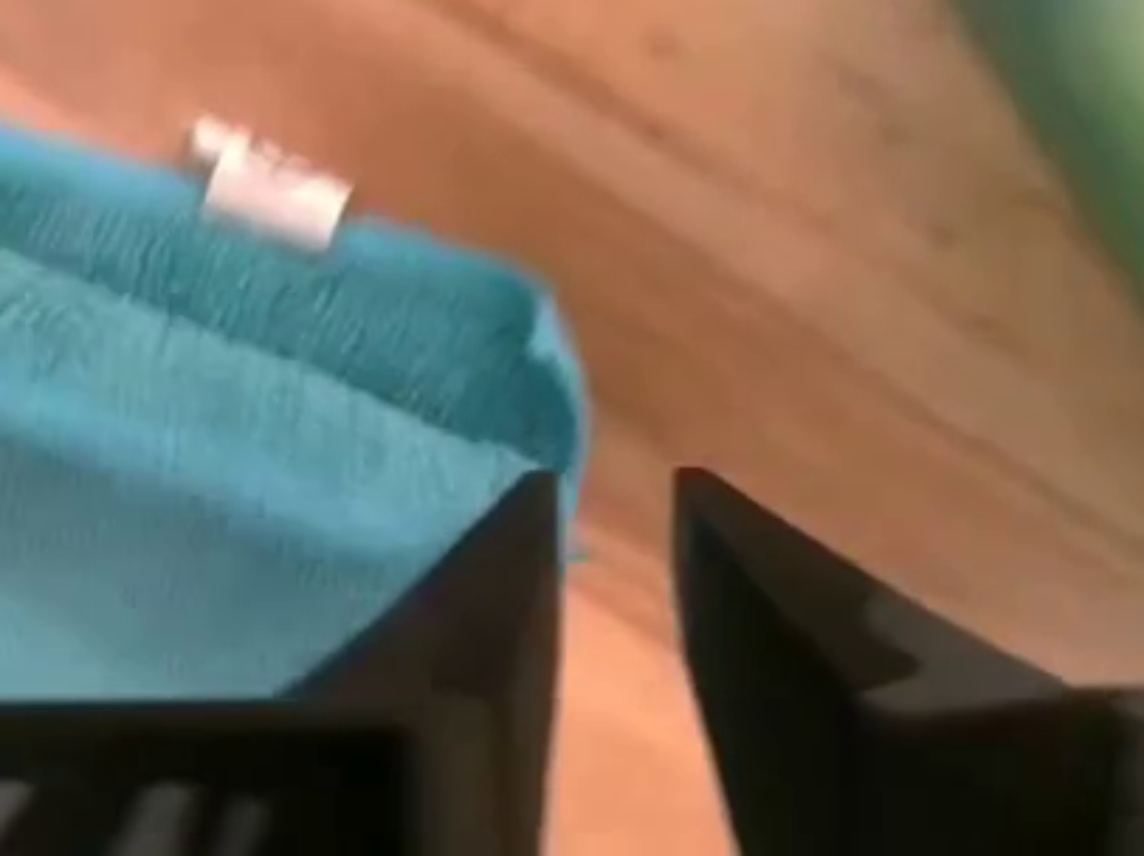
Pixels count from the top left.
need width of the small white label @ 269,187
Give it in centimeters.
approximately 1.3 cm
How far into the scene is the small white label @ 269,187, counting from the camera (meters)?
approximately 0.145 m
